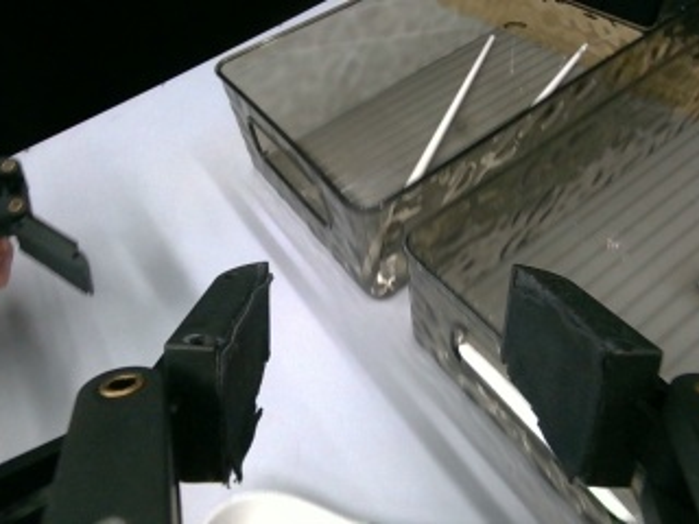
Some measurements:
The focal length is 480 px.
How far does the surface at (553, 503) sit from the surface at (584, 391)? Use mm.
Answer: ~149 millimetres.
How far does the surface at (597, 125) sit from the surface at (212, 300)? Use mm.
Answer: ~219 millimetres.
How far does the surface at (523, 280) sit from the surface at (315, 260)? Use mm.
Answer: ~196 millimetres.
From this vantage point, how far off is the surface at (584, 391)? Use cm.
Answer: ~7.3 centimetres.
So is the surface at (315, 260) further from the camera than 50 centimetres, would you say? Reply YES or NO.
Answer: NO.
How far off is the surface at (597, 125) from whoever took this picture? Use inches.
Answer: ~9.1 inches.
